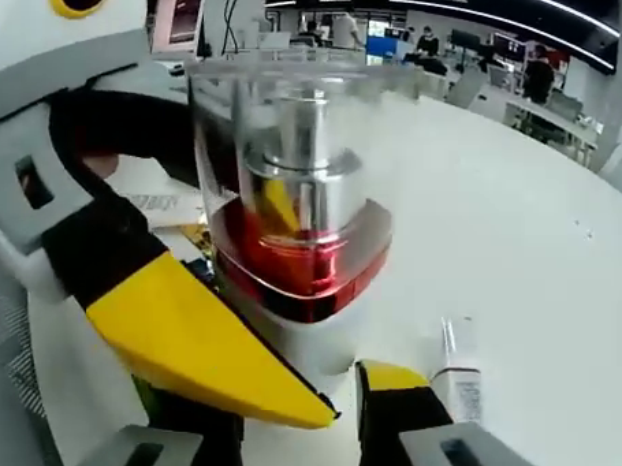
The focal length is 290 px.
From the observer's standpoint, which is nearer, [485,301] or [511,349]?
[511,349]

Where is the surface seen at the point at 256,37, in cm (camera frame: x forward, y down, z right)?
(315.0, -260.1, -70.1)

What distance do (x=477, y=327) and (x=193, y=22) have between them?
0.72 meters

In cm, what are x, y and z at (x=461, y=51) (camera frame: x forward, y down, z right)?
(383.0, -319.2, 267.0)

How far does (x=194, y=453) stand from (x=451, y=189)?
1.296 ft

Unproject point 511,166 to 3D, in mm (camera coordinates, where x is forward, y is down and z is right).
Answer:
(467, -135, 404)

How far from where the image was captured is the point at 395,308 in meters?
0.20

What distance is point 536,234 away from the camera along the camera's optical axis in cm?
28.9

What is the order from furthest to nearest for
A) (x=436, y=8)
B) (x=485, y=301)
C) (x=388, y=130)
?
1. (x=436, y=8)
2. (x=388, y=130)
3. (x=485, y=301)

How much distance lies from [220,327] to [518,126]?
3.76 meters

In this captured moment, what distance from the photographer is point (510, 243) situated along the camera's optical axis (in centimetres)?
27.0

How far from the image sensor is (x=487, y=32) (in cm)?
343.2

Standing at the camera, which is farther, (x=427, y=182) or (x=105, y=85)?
(x=427, y=182)

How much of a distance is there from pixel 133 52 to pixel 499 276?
12.44 inches

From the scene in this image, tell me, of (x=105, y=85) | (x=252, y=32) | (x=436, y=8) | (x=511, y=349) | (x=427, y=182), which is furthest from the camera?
(x=436, y=8)

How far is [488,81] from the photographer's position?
1475 millimetres

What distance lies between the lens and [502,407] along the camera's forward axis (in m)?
0.13

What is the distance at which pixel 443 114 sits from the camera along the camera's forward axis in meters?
0.73

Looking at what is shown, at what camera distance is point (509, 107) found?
5.539 ft

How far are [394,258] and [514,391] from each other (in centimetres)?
15.3

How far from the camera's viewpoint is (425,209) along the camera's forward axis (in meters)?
0.31

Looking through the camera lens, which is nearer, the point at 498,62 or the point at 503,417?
the point at 503,417

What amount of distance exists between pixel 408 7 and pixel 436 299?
6.04 meters
